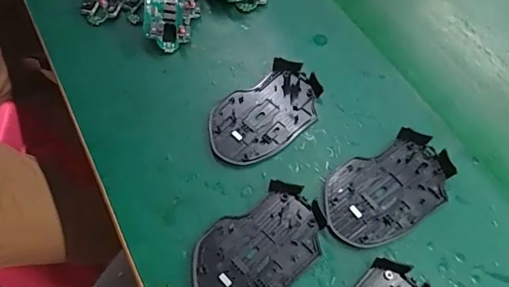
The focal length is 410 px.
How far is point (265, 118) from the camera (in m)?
0.37
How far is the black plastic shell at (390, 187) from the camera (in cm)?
34.1
